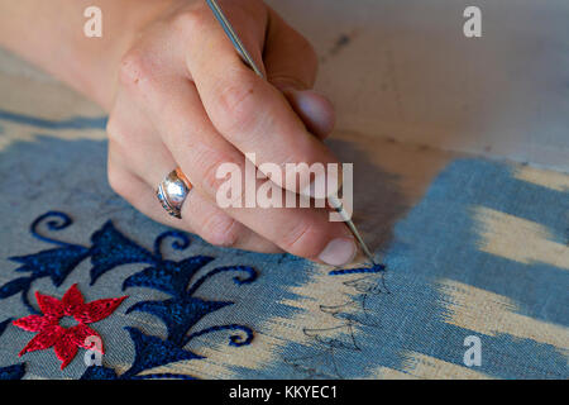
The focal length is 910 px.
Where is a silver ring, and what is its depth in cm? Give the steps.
Location: (173, 193)
Opposite edges: (171, 214), (177, 167)
Apparent span = √((177 − 171)² + (214 − 167)²) = 47 px
Actual span ≈ 1.7 cm
Distance = focal length × actual span / apparent span = 910 × 1.7 / 47 = 32.9 cm
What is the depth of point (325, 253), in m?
0.317
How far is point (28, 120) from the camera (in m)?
0.417
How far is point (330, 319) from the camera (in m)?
0.304
